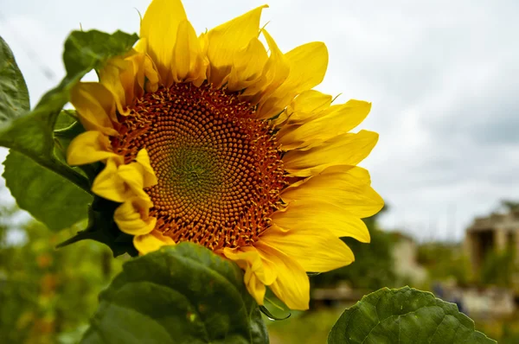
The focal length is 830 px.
[request] What's the camera depth reading for the orange pollen ring? [m]
[reply] 0.585 m
[request] is the orange pollen ring thinner than 0.2 m across
(yes/no)
[reply] Yes
[request] how long is the thing, the yellow petal seen at (321, 219)
[m]
[reply] 0.067 m
[request] how wide would u say the yellow petal seen at (321, 219) is
[m]
[reply] 0.025 m
[request] Tell me the distance from the camera to the yellow petal seen at (321, 219). [m]
[reply] 0.579 m
